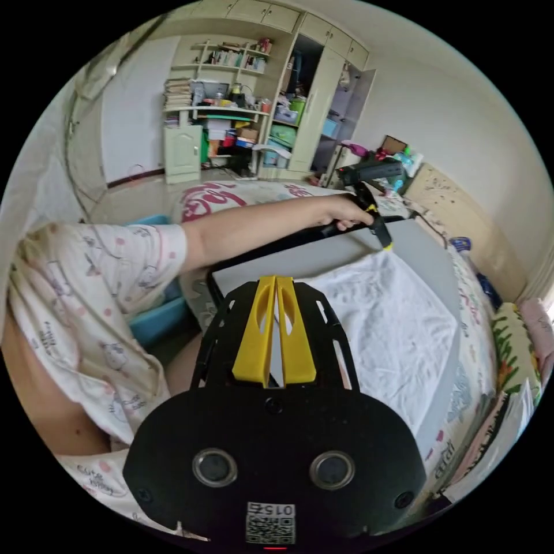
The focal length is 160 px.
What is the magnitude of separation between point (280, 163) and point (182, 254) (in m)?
3.132

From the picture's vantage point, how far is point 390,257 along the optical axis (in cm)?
42.9

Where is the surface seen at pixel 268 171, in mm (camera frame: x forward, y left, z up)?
(2434, 108, 1875)

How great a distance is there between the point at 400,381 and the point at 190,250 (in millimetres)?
427

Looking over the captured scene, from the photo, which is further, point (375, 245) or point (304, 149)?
point (304, 149)

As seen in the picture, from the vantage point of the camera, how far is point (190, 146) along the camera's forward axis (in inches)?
61.15

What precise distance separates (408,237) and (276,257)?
0.846 m

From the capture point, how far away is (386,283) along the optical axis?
1.155 ft

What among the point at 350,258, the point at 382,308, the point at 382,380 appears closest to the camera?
the point at 382,380

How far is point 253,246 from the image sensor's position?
29.0 centimetres

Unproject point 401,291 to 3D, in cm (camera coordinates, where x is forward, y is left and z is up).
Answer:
(34.4, -32.8, -2.8)

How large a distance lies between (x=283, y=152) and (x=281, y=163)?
2.767 ft

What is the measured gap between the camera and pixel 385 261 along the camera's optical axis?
0.414 metres

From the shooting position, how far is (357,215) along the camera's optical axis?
0.291 meters

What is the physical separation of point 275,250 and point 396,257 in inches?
15.92

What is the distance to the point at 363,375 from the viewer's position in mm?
207

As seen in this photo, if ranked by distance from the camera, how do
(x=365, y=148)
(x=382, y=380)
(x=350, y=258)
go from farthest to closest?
1. (x=365, y=148)
2. (x=350, y=258)
3. (x=382, y=380)

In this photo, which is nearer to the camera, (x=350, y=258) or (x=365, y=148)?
(x=350, y=258)

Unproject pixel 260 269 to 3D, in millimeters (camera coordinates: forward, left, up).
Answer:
(303, 27, 21)

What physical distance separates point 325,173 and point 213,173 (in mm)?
1995

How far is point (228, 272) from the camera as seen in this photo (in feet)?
0.939

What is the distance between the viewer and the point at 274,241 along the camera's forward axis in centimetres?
36.6

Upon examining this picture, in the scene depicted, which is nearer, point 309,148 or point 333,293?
point 333,293
